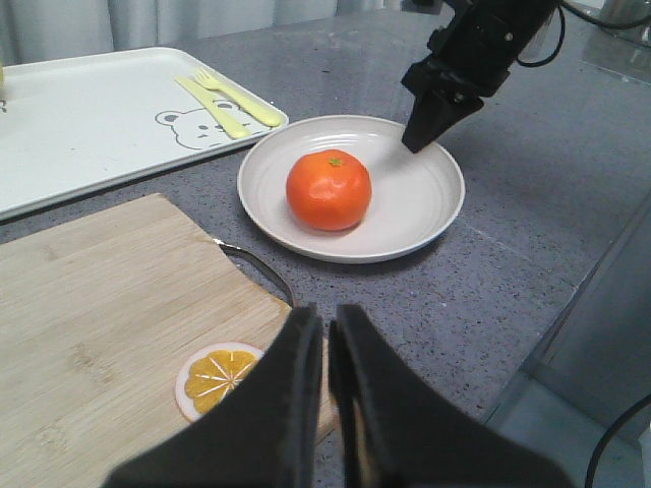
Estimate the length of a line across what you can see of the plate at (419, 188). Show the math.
True size ≈ 20.1 cm
Edge pixels: (238, 189), (464, 189)
Apparent size = 464 - 238 = 226 px
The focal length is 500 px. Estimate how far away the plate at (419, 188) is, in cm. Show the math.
Distance = focal length · true size / apparent size = 500 · 20.1 / 226 = 44.5 cm
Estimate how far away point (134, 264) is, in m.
0.348
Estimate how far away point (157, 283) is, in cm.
33.7
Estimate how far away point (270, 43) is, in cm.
80.7
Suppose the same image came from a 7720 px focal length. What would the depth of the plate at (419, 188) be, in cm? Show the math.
Distance = focal length · true size / apparent size = 7720 · 20.1 / 226 = 686.6 cm
